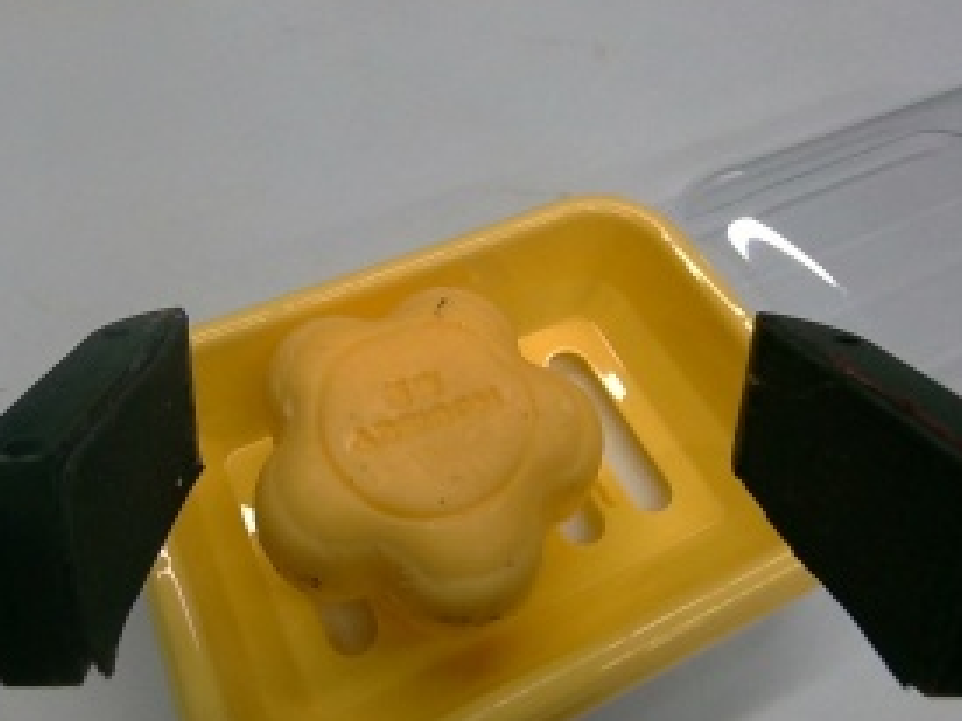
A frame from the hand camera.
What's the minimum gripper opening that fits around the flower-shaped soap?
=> 0.062 m
